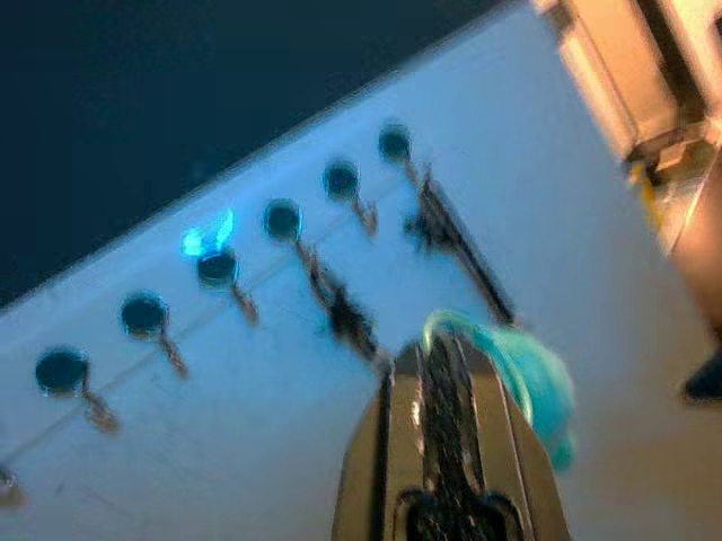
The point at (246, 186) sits 24 cm from the camera.
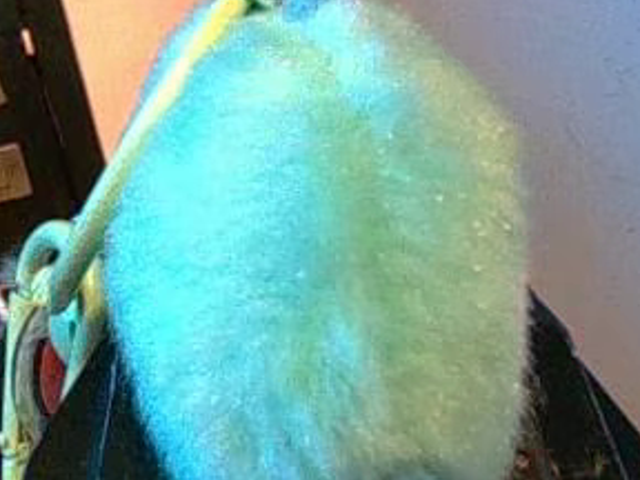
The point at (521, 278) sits 7 cm from the camera.
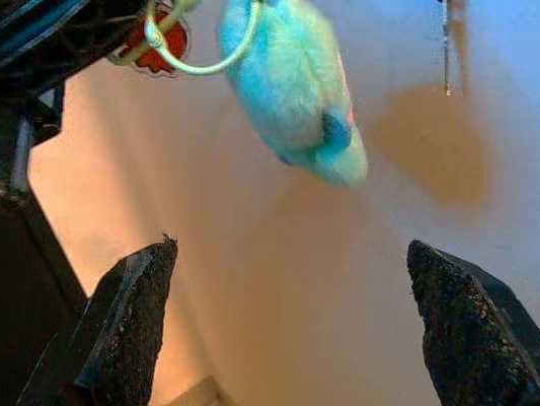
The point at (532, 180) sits 19 cm from the camera.
